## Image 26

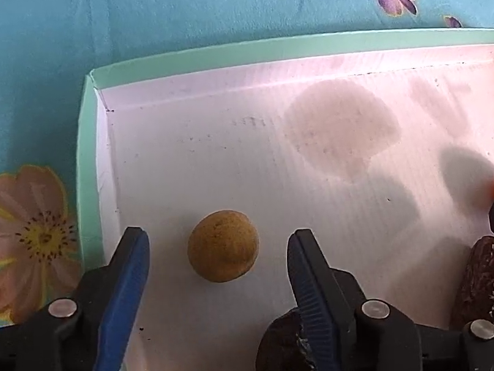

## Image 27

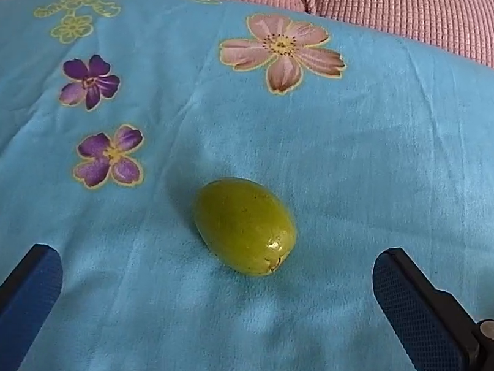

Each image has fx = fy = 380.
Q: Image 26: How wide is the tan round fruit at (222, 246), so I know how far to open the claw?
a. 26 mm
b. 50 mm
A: a. 26 mm
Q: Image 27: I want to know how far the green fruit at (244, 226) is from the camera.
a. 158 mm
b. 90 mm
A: a. 158 mm
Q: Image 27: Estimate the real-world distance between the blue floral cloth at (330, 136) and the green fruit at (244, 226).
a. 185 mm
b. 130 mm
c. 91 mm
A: c. 91 mm
